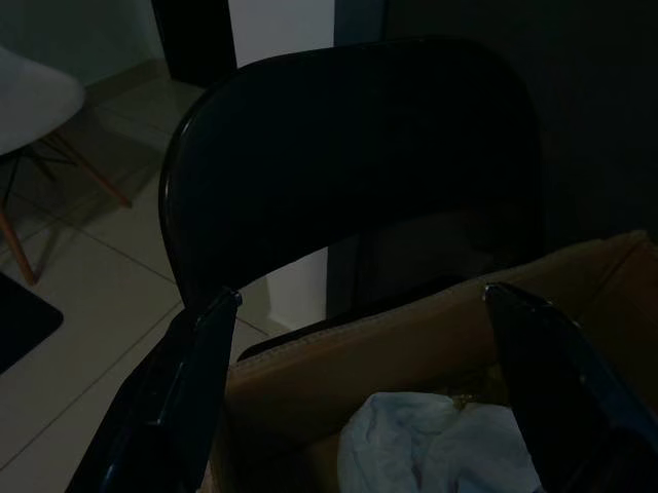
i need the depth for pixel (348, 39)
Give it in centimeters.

Along the camera's viewing axis, pixel (348, 39) is 48 cm out.

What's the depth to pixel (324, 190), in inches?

From the viewpoint of this photo, pixel (324, 190) is 16 in away.

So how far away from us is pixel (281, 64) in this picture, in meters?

From the viewpoint of this photo, pixel (281, 64) is 0.37 m away.

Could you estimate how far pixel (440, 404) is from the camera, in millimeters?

Looking through the camera, pixel (440, 404) is about 403 mm away.

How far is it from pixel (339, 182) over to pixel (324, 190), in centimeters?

The 3D distance between pixel (339, 182) and pixel (324, 190) comes to 2 cm.

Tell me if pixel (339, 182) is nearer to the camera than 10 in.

no

